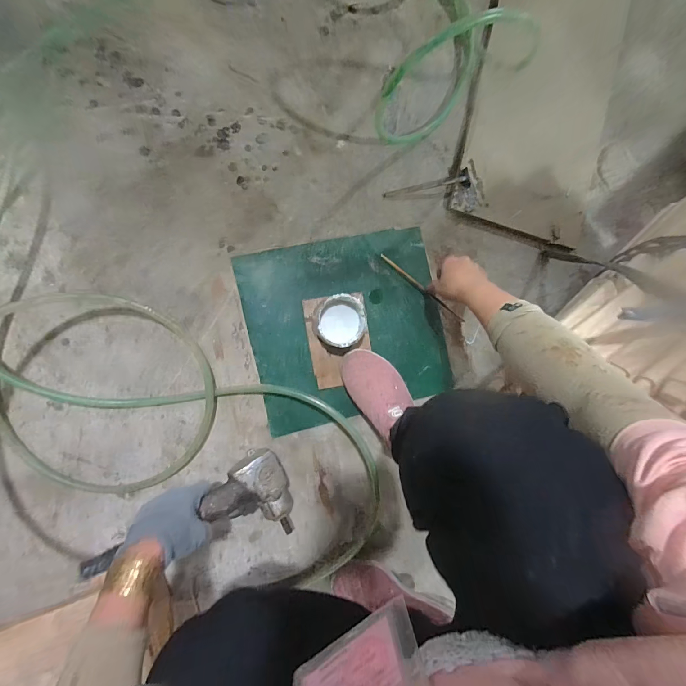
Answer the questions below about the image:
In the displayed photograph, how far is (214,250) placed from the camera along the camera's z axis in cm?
55.7

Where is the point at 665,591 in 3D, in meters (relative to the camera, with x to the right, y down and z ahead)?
(0.137, 0.106, 0.139)

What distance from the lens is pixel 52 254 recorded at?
1.700ft

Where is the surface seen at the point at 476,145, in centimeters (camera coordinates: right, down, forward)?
(25.7, -38.0, 62.8)

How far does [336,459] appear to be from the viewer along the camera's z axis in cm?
59.5

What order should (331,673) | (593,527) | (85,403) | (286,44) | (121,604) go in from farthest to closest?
1. (286,44)
2. (85,403)
3. (121,604)
4. (331,673)
5. (593,527)

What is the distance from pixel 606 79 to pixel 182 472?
1131 mm

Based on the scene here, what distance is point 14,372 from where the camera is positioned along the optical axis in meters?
0.501

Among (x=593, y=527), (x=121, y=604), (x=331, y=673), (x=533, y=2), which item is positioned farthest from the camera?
(x=533, y=2)

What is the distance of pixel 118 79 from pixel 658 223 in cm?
89.3

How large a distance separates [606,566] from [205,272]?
58.4 cm

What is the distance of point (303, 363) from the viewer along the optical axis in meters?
0.579

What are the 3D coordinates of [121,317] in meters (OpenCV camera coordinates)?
(-0.357, -0.041, 0.527)

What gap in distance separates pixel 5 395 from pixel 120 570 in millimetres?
350

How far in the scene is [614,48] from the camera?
68.9 cm

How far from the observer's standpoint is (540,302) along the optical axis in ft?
2.232

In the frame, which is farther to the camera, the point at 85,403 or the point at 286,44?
the point at 286,44

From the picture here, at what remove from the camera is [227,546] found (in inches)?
22.18

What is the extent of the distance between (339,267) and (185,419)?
14.61 inches

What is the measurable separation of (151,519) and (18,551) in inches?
11.49

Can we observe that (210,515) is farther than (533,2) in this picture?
No

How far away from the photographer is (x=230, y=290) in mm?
559
